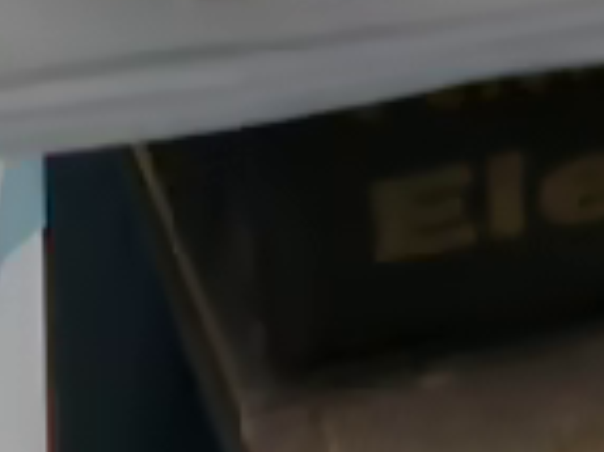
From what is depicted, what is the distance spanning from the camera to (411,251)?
8.7 cm

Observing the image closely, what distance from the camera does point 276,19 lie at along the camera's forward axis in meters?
0.076

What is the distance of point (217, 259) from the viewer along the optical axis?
98 millimetres

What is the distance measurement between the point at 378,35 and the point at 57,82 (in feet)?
0.061

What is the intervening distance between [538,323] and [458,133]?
1.8 cm

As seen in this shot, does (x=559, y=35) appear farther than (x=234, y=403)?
No

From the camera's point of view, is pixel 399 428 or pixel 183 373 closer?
pixel 399 428

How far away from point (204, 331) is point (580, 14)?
5.2 cm

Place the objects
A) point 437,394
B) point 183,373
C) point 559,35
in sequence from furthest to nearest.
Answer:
point 183,373 > point 437,394 > point 559,35

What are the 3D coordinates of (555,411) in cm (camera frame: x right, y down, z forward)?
(1.8, 1.3, 9.4)

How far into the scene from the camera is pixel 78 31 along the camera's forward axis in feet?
0.257

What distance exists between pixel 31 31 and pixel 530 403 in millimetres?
44

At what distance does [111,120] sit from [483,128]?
0.024 meters

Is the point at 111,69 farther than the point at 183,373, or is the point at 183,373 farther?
the point at 183,373

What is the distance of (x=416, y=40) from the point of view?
72 mm

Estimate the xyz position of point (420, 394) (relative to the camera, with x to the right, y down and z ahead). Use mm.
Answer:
(8, 12, 92)

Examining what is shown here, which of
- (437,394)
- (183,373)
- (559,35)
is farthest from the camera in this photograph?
(183,373)

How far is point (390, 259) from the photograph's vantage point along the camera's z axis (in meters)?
0.087

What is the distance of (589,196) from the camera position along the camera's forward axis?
0.286 ft

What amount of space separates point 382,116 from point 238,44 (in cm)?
1.2

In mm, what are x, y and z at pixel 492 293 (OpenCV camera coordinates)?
(13, 5, 91)

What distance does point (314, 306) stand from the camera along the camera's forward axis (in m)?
0.088

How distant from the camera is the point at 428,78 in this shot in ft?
0.239
